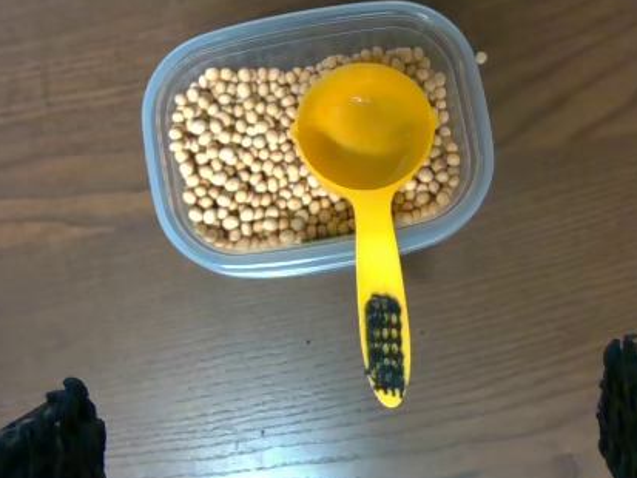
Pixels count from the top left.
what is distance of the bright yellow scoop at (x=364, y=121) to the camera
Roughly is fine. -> 25 centimetres
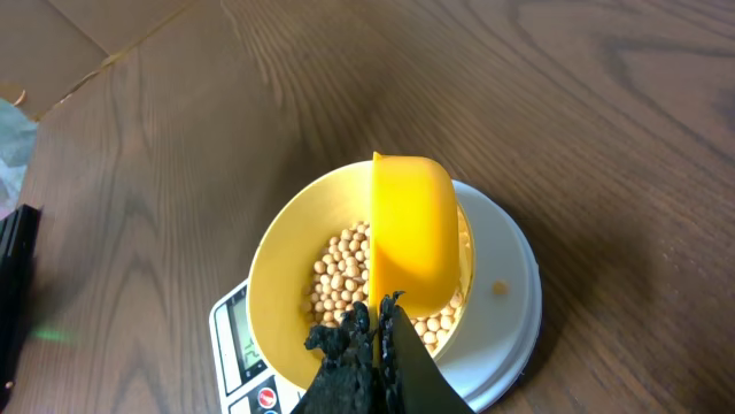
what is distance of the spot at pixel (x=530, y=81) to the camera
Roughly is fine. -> 30 centimetres
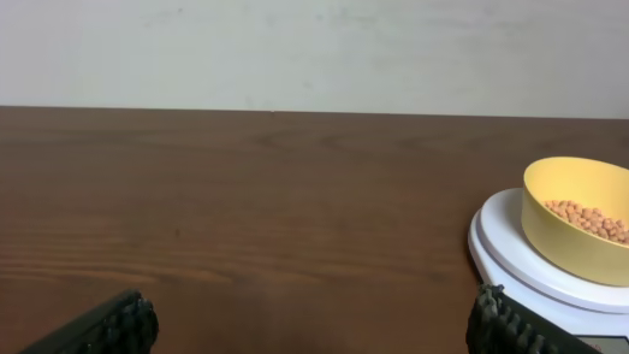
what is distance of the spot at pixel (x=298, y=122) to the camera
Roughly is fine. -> 59 centimetres
